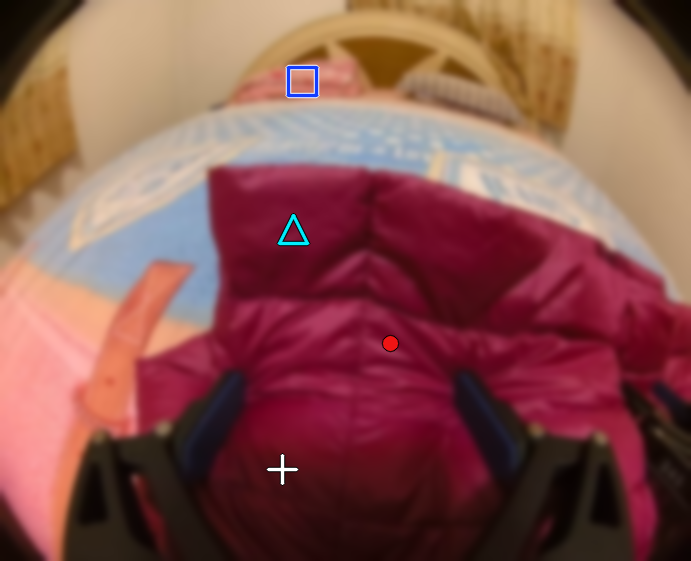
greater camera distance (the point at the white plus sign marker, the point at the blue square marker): The point at the blue square marker
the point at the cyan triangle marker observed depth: 4 inches
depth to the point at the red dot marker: 4 inches
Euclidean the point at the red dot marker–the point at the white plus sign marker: 3 inches
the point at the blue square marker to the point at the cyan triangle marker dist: 46 inches
